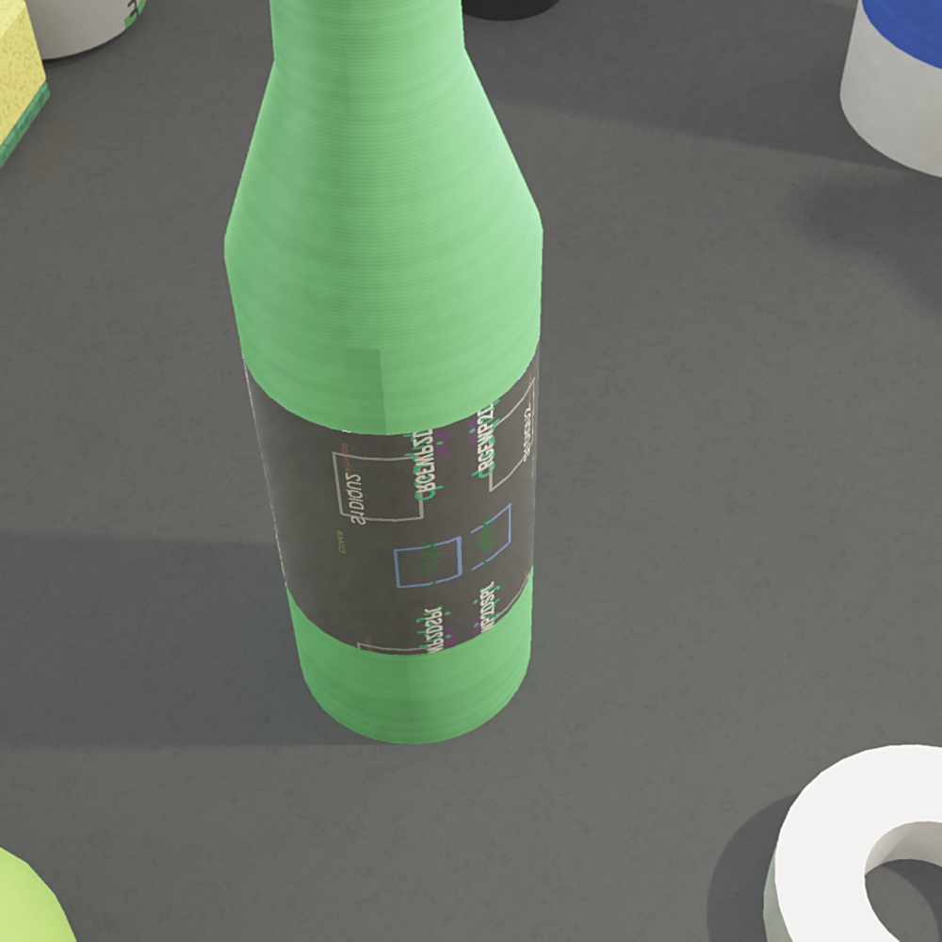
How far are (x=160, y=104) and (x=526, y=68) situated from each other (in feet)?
0.440

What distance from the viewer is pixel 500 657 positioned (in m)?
0.354

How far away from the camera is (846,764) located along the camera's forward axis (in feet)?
1.115

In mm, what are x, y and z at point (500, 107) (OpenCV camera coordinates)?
(11, -130, 533)

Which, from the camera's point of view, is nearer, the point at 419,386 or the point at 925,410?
the point at 419,386

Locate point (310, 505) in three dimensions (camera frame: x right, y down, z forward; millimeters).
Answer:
(-33, 7, 303)

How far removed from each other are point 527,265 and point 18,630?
0.193 metres

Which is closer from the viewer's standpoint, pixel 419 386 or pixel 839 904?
pixel 419 386

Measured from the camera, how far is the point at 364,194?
0.811 feet

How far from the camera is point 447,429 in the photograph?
11.06 inches

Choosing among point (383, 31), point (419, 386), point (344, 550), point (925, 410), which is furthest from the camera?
point (925, 410)

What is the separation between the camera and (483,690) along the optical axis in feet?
1.177

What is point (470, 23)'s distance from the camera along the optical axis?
1.863 feet

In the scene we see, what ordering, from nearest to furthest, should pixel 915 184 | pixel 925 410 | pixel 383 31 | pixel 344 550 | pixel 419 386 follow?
pixel 383 31 → pixel 419 386 → pixel 344 550 → pixel 925 410 → pixel 915 184

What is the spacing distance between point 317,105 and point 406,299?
0.119 feet

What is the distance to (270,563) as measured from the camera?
0.403 meters

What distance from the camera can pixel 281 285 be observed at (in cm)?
26.1

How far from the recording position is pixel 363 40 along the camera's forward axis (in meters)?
0.230

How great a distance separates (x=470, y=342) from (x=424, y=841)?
0.138m

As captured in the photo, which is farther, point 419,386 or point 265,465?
point 265,465

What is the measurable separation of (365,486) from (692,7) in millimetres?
352

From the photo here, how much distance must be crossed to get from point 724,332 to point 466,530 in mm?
179

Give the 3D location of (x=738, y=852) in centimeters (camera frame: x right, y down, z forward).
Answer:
(6.2, 8.9, 34.7)
